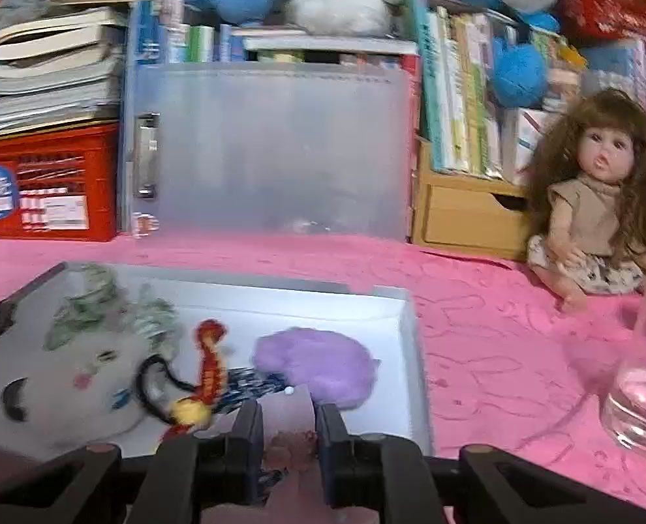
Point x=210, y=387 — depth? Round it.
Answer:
26 centimeters.
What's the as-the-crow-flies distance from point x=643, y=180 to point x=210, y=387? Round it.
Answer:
49 centimeters.
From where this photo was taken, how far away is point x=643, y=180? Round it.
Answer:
45 centimeters.
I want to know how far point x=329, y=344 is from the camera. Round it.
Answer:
27 centimeters.
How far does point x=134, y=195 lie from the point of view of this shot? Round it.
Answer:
53 centimeters.
